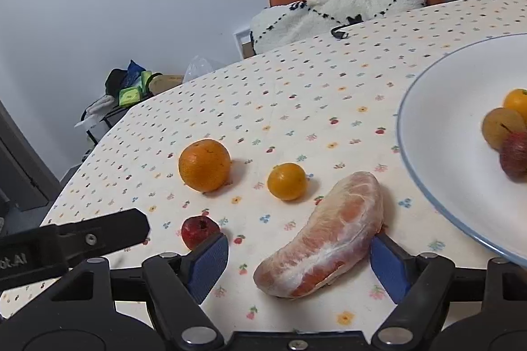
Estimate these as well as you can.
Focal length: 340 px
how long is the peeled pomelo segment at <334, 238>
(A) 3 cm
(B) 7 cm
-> (B)
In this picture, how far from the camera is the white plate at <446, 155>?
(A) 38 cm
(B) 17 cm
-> (B)
